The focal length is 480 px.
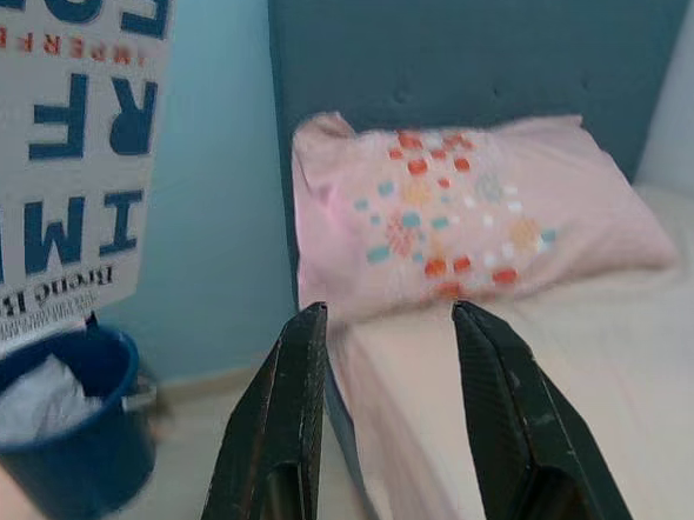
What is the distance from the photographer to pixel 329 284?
75.2 centimetres

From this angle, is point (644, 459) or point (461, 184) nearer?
point (644, 459)

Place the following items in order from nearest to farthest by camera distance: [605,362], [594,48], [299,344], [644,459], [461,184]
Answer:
[299,344] < [644,459] < [605,362] < [461,184] < [594,48]

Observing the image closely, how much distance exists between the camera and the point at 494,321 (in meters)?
0.097

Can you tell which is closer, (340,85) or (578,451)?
(578,451)

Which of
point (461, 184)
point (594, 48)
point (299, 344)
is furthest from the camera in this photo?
point (594, 48)

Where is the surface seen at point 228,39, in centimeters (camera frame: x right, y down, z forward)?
(-20.2, -37.7, 80.9)

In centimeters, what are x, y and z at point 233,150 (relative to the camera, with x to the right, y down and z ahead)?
(-21.5, -20.9, 90.1)

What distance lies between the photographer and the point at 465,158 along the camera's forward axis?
2.626ft

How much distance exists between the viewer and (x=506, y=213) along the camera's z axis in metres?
0.749

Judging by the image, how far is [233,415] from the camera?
0.077 meters

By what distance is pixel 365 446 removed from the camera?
0.672 m

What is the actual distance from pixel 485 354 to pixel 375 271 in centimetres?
63.5

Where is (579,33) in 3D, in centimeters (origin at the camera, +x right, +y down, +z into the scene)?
(44.3, -43.2, 90.3)

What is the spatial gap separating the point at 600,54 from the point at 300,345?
1.077 m

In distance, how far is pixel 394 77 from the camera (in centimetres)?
84.2

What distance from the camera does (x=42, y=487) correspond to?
835 mm

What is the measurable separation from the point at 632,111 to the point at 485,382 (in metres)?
1.165

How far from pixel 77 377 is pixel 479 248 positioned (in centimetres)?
85.6

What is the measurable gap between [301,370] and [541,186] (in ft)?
2.576

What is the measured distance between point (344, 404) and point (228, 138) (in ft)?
1.726

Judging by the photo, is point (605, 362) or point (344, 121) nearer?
point (605, 362)

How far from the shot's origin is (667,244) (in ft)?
2.660
